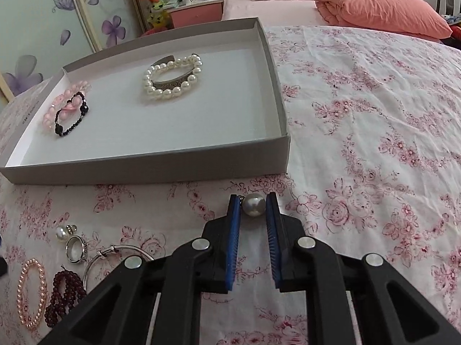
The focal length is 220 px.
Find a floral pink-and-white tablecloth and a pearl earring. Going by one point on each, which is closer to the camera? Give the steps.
Floral pink-and-white tablecloth: pixel (397, 135), depth ≈ 15.4 cm
Pearl earring: pixel (253, 204), depth ≈ 11.8 cm
Comparison: 11.8 < 15.4
Closer: pearl earring
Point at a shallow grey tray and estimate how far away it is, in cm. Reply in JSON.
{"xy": [146, 165], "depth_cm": 12.1}
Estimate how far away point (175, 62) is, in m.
0.232
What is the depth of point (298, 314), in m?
0.087
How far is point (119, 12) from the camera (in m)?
1.382
